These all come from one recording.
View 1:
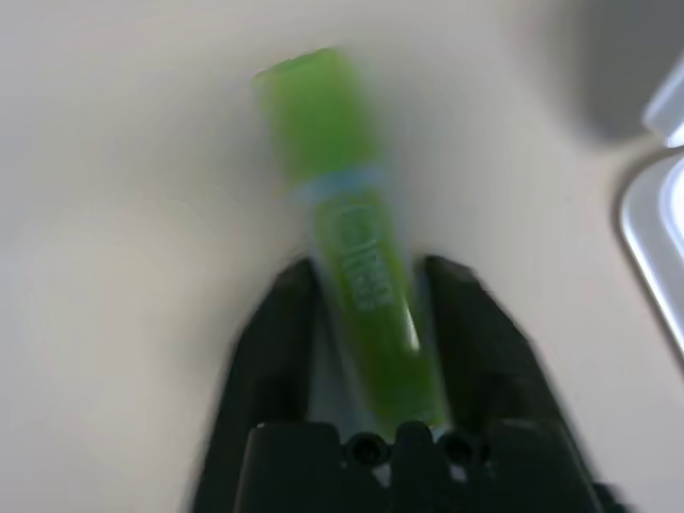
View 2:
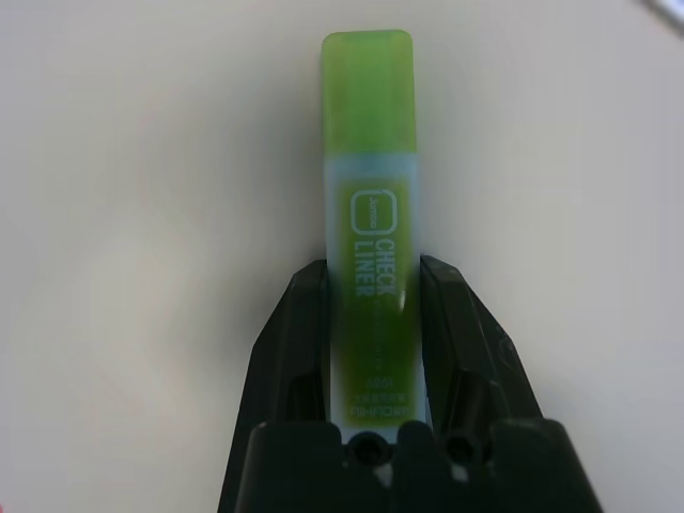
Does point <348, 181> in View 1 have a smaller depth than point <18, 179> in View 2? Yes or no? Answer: yes
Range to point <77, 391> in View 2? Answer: 13.5 centimetres
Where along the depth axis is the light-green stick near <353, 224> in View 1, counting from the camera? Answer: 10.1 centimetres
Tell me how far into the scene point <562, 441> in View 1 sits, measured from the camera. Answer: 6.0 centimetres
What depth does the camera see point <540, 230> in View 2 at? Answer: 11.9 centimetres
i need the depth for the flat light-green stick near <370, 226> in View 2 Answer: 10.4 centimetres
